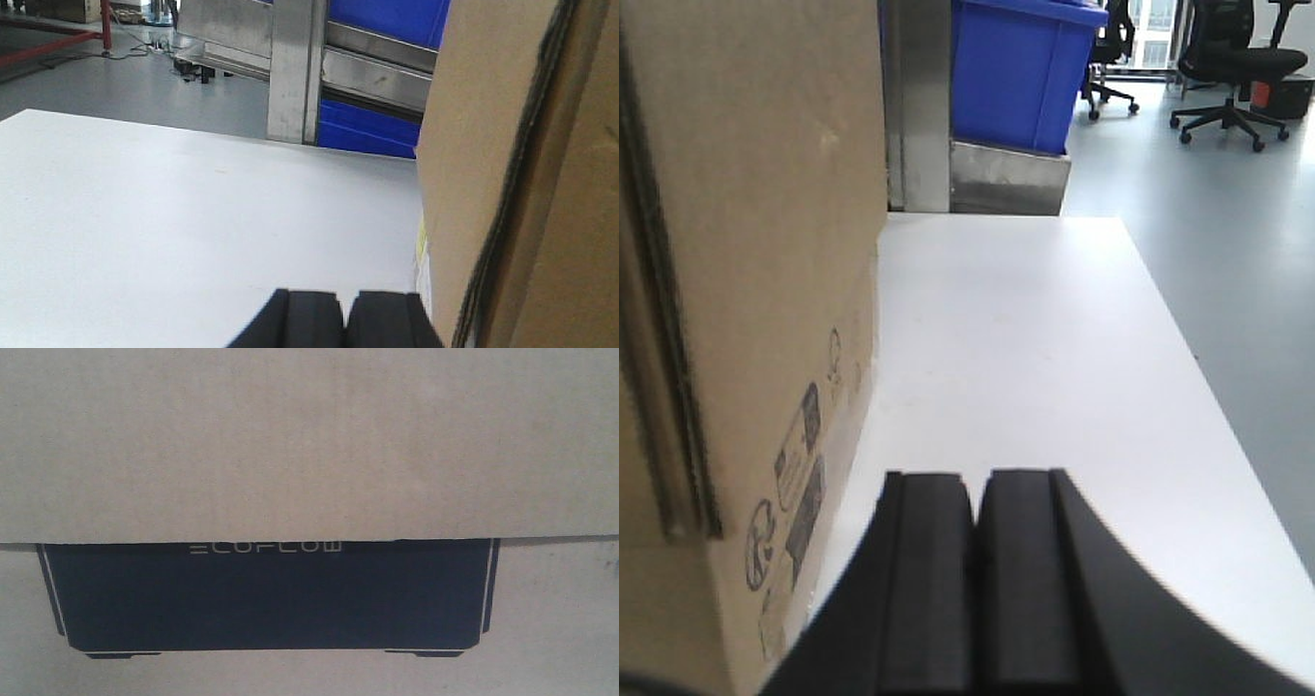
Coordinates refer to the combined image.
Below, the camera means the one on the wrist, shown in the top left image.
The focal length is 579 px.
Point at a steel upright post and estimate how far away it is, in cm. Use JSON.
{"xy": [298, 44], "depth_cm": 69.0}
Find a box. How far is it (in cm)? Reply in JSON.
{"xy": [583, 210], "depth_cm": 15.8}
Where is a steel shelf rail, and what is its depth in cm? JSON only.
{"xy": [369, 67], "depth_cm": 71.4}
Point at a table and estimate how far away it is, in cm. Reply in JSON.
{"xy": [146, 244], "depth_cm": 48.1}
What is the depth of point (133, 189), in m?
0.570
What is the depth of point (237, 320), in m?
0.405
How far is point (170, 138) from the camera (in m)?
0.708
